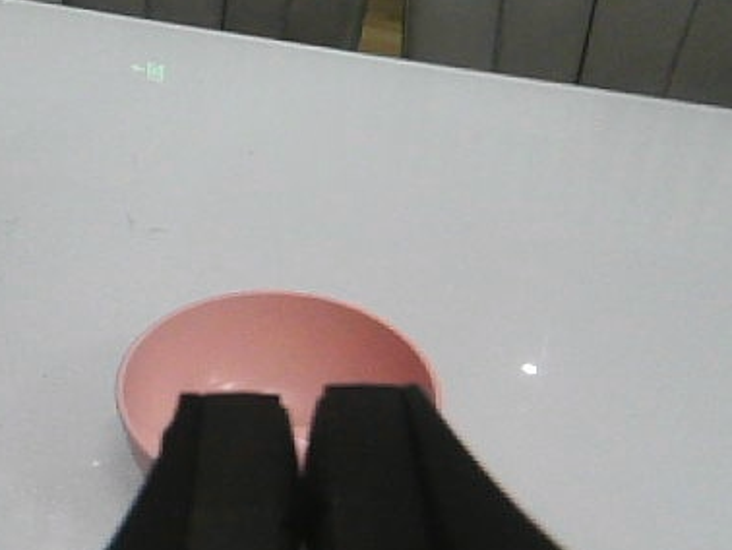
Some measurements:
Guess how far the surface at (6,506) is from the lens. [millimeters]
The depth of the surface at (6,506) is 405 mm.
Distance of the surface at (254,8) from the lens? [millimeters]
The surface at (254,8) appears at a camera distance of 1401 mm.
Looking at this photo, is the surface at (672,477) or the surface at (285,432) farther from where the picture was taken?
Given the surface at (672,477) and the surface at (285,432), the farther one from the lens is the surface at (672,477).
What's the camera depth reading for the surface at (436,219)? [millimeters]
As far as I can tell, the surface at (436,219) is 662 mm from the camera.
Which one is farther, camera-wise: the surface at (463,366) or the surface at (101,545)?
Comparing the surface at (101,545) and the surface at (463,366), the more distant object is the surface at (463,366).
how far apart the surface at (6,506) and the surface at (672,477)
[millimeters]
The surface at (6,506) and the surface at (672,477) sit about 302 mm from each other.
